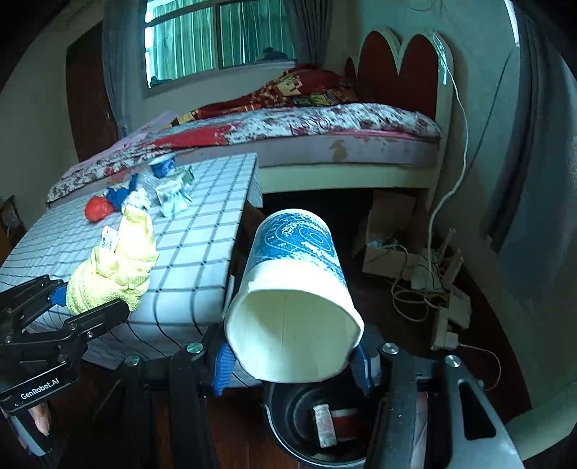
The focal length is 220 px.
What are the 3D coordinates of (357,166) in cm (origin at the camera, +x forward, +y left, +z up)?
(71.2, -23.4, 28.8)

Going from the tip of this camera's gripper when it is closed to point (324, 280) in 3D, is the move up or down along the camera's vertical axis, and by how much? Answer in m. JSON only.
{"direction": "up", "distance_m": 0.025}

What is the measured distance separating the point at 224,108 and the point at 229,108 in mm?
53

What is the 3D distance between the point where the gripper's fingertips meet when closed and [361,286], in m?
0.67

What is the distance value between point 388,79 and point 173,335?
1397 millimetres

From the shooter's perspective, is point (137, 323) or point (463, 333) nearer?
point (137, 323)

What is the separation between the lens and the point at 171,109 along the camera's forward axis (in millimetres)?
1604

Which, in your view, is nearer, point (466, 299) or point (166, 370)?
point (166, 370)

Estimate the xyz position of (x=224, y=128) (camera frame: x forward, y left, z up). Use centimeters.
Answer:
(63.3, 21.7, 40.0)

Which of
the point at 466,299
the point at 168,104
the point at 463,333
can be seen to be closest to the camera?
the point at 463,333

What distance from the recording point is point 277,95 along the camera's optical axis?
122.6 cm

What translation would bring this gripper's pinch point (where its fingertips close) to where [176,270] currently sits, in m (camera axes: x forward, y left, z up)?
(0.098, 0.130, 0.013)

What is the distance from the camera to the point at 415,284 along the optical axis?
0.69 m

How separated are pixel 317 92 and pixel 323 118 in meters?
0.75

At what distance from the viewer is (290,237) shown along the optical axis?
0.10 m

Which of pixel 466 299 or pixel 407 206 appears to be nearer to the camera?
pixel 466 299

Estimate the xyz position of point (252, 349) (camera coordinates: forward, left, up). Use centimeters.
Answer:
(9.6, 1.8, -4.7)

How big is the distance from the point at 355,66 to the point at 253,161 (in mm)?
1524

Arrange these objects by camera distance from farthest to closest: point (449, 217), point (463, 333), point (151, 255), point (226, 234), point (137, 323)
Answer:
1. point (449, 217)
2. point (463, 333)
3. point (226, 234)
4. point (137, 323)
5. point (151, 255)

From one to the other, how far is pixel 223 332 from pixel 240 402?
1.737 ft

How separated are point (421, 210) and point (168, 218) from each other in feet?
2.87

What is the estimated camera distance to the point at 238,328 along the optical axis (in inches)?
3.49

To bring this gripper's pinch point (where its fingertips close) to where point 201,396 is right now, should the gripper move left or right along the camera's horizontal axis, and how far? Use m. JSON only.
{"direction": "left", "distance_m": 0.030}

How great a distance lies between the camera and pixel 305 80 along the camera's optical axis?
1.11 meters

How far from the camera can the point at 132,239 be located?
0.431 ft

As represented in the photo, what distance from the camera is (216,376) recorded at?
0.07m

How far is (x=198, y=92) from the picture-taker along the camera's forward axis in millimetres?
1566
